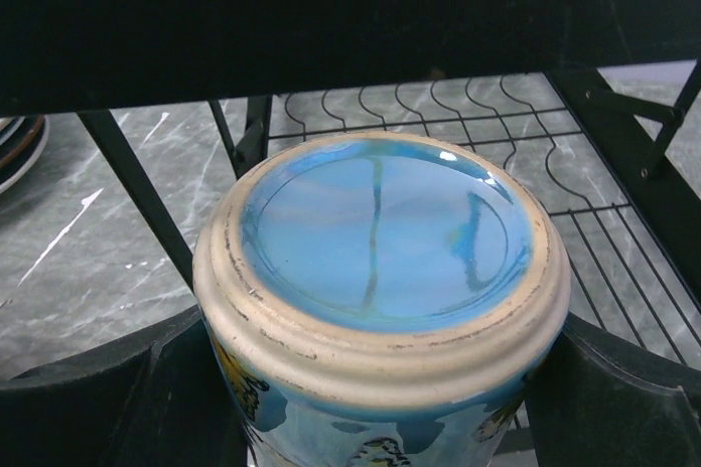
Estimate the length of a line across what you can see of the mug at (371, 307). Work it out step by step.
True size ≈ 7.3 cm
Opposite edges: (200, 307), (567, 307)
Size in pixels = 567 − 200 = 367 px
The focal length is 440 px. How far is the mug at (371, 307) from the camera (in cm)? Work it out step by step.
Depth = focal length × true size / size in pixels = 440 × 7.3 / 367 = 8.8 cm
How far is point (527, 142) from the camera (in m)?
0.391
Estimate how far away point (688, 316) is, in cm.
29.5
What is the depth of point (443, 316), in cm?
8.1
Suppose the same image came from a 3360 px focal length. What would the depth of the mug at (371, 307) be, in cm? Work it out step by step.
Depth = focal length × true size / size in pixels = 3360 × 7.3 / 367 = 66.8 cm
